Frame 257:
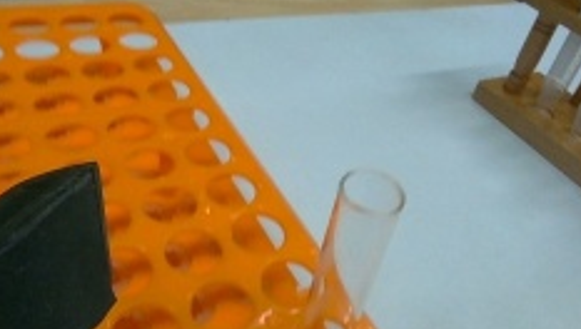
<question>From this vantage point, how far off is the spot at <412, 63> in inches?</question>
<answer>16 inches</answer>
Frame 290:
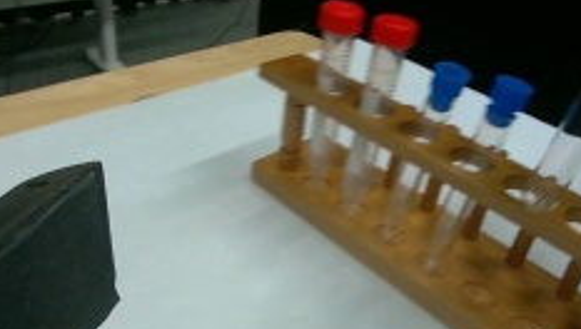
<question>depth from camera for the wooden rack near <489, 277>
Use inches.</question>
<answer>11 inches</answer>
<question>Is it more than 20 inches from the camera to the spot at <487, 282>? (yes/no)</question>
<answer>no</answer>
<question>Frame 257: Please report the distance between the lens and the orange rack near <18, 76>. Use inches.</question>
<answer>9 inches</answer>
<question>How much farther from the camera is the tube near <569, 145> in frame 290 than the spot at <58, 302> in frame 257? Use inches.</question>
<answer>5 inches</answer>
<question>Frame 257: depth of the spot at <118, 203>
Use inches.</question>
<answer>7 inches</answer>
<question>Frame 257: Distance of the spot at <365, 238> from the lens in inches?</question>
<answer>5 inches</answer>
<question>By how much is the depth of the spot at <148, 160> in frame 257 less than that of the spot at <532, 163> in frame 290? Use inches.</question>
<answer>8 inches</answer>
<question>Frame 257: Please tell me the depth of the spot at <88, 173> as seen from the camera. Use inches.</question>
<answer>3 inches</answer>
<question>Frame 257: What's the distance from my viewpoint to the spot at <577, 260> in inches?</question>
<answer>11 inches</answer>
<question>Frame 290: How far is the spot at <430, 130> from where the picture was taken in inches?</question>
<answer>11 inches</answer>
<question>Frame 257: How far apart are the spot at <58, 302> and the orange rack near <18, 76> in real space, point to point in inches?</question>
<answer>7 inches</answer>
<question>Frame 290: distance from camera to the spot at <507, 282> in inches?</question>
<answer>11 inches</answer>
